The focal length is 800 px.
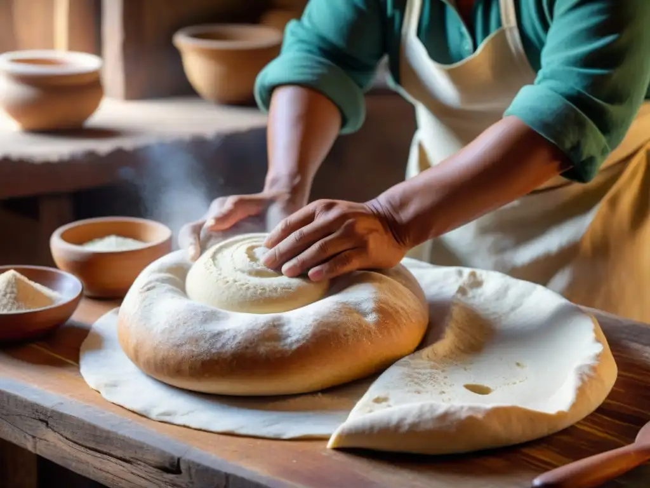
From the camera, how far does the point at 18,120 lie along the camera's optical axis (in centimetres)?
214

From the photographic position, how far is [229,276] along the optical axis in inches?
47.8

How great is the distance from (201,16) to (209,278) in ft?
5.88

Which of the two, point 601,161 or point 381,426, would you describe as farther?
point 601,161

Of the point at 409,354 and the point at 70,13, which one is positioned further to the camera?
the point at 70,13

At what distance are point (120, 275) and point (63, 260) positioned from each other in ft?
0.35

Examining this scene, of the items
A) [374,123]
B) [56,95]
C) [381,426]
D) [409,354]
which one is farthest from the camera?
[374,123]

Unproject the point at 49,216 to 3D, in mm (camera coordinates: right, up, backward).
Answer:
(-695, 70, -2033)

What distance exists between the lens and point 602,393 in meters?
1.12

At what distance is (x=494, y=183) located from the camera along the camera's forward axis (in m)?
1.30

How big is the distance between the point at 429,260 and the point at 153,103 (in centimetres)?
121

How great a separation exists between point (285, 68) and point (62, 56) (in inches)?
36.1

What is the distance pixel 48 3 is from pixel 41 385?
66.9 inches

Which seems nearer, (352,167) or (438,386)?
(438,386)

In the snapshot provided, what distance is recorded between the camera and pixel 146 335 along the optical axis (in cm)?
114

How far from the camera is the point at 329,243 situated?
1227 mm

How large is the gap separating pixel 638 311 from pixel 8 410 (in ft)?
4.21

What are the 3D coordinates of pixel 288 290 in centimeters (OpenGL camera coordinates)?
(-5, -7, -120)

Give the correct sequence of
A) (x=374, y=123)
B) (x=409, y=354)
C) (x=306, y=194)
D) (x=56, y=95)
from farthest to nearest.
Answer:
(x=374, y=123)
(x=56, y=95)
(x=306, y=194)
(x=409, y=354)

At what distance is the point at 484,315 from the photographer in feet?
4.40

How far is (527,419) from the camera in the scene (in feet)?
3.30

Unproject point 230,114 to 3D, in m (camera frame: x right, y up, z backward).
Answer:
(-0.30, 0.41, -2.55)

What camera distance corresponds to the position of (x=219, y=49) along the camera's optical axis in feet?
8.11
